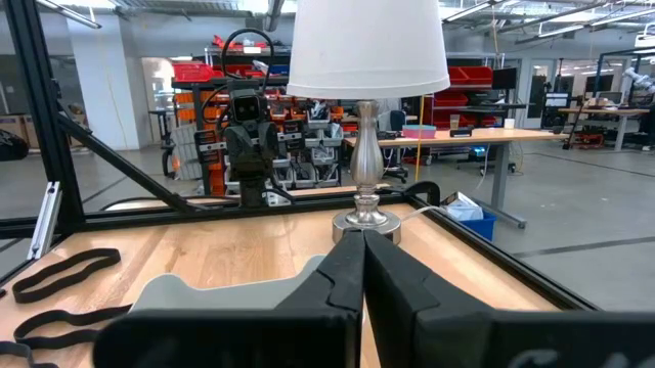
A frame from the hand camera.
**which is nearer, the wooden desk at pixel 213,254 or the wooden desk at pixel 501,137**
wooden desk at pixel 213,254

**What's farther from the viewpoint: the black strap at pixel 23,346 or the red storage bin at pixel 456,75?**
red storage bin

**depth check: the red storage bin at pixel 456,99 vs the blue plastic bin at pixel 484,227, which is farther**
red storage bin

